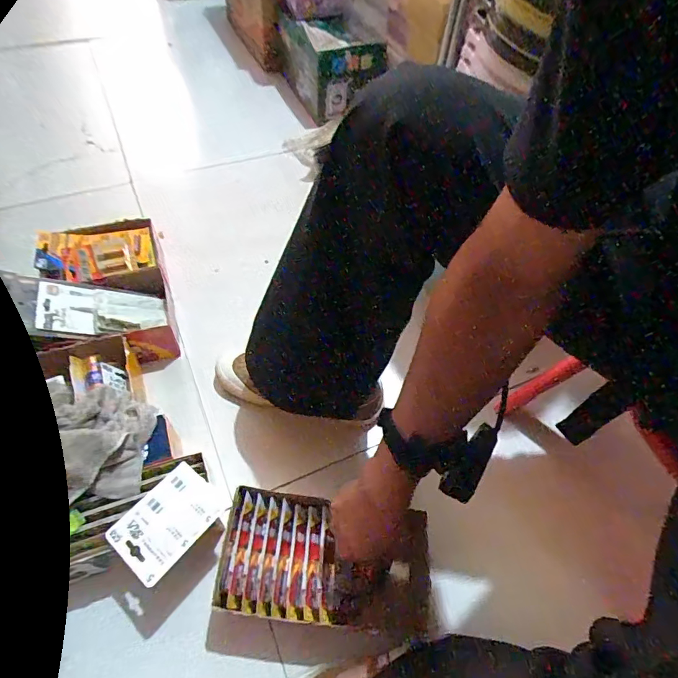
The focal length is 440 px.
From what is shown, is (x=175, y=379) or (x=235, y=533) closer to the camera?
(x=235, y=533)

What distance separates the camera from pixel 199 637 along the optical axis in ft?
1.832

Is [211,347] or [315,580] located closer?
[315,580]

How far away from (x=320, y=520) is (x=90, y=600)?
0.302 meters

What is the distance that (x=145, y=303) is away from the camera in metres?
0.738

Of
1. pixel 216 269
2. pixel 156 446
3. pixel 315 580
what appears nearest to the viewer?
pixel 315 580

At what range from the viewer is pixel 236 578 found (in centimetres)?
52.2

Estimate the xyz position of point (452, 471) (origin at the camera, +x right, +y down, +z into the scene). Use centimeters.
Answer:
(10.2, 11.9, 39.4)

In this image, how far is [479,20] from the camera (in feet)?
1.792

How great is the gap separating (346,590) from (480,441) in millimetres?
277

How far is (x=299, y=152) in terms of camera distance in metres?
1.068

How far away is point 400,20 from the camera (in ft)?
3.600

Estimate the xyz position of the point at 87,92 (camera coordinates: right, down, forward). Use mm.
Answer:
(-703, -689, 1228)

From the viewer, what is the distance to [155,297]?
77.3 cm

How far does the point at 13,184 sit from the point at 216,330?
647mm

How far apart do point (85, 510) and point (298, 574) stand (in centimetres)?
27.4

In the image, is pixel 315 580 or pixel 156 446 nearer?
pixel 315 580

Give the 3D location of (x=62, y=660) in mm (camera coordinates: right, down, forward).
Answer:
(-324, 376, 514)

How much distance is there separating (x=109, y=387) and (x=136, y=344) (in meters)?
0.089

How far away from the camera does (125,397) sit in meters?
0.639

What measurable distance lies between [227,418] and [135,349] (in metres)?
0.195

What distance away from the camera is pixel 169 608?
0.570 meters

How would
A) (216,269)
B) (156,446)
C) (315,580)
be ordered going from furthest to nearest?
1. (216,269)
2. (156,446)
3. (315,580)
